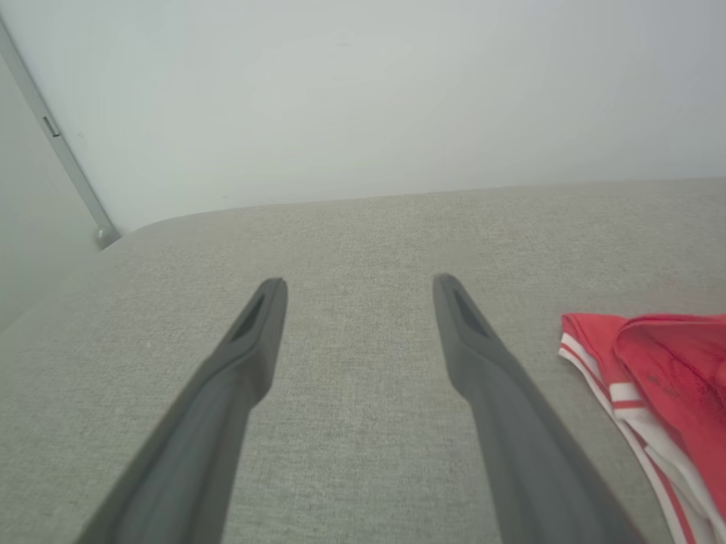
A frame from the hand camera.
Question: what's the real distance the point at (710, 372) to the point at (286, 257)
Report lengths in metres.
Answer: Around 0.307 metres.

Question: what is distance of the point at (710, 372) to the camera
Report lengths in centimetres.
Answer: I'd estimate 15.7 centimetres.

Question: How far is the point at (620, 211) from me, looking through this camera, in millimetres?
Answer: Somewhere near 341 millimetres.

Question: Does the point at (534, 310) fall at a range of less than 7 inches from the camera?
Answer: No.

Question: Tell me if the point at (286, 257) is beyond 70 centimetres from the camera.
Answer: No.

